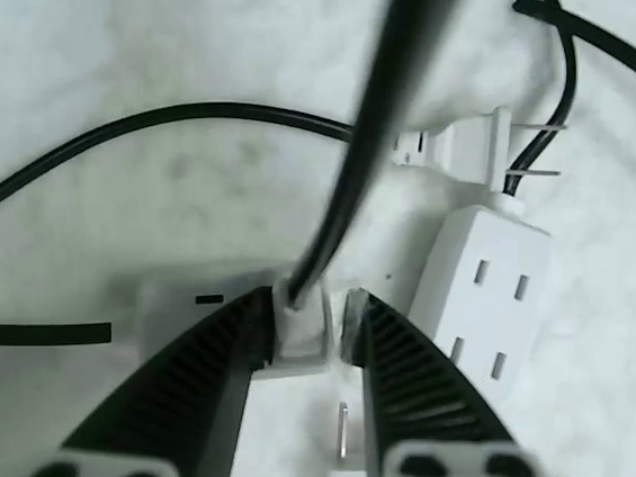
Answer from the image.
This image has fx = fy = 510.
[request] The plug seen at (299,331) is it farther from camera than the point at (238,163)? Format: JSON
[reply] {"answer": false}
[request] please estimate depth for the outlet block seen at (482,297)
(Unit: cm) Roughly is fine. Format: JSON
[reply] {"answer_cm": 14}
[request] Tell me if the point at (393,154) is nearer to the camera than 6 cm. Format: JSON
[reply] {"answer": false}
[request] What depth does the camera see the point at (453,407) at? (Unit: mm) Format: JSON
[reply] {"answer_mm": 92}
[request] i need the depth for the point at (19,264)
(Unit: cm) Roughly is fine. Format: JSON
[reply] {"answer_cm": 14}
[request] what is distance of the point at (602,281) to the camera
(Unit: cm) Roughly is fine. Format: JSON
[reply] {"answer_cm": 16}
